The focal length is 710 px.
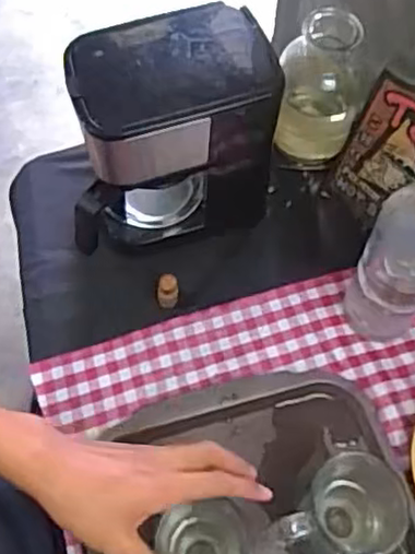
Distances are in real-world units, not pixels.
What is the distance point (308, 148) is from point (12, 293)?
0.961m

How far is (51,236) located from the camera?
2.807 ft

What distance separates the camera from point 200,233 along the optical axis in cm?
86.0

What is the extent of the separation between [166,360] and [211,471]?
0.249 m

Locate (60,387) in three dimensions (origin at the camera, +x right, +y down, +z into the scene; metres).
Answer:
(-0.158, 0.113, 0.790)

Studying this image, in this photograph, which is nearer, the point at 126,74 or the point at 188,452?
the point at 188,452

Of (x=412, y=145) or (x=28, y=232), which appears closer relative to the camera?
(x=412, y=145)

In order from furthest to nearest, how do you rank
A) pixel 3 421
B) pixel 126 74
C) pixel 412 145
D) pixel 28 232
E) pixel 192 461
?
pixel 28 232, pixel 412 145, pixel 126 74, pixel 192 461, pixel 3 421

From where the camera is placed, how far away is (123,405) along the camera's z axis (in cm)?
78.1

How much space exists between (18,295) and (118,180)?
102.9cm

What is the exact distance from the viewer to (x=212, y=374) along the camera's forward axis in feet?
2.635

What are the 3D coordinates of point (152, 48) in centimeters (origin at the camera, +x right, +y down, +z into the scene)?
(-5.3, -21.8, 65.1)

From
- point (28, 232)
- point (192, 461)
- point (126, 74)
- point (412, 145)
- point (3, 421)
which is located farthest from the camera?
point (28, 232)

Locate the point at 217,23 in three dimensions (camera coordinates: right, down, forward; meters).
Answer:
(0.011, -0.251, 0.674)

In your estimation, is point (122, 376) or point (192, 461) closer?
point (192, 461)

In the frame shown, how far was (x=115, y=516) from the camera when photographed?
513 millimetres

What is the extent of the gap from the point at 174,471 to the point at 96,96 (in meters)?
0.319

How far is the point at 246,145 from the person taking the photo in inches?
35.85

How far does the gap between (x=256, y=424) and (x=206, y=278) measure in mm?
184

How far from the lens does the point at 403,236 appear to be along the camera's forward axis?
2.108 feet

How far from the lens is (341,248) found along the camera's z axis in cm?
87.8

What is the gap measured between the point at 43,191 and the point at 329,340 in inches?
15.38

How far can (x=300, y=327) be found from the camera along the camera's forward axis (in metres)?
0.829
